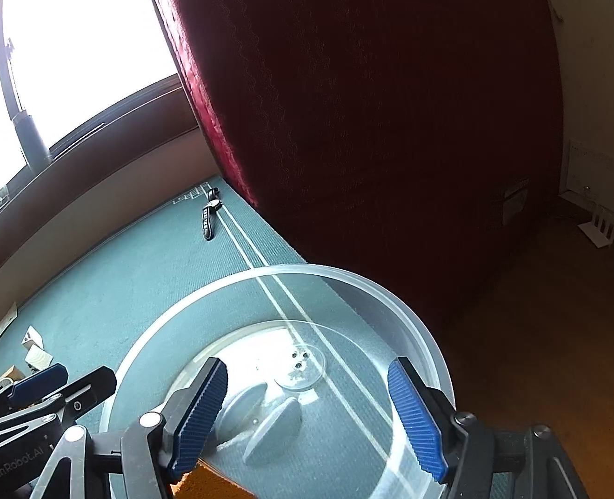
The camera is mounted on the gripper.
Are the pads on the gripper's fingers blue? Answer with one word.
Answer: Yes
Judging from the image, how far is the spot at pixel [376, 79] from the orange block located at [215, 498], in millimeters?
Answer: ~588 mm.
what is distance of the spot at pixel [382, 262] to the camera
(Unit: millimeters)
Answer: ~615 mm.
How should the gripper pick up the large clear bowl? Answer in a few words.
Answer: grip the rim gently, keep it level
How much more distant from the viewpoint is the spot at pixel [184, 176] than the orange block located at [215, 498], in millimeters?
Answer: ~510 mm.
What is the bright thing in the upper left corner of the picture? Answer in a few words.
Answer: a window
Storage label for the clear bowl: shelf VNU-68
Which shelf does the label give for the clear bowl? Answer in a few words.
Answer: shelf VNU-68
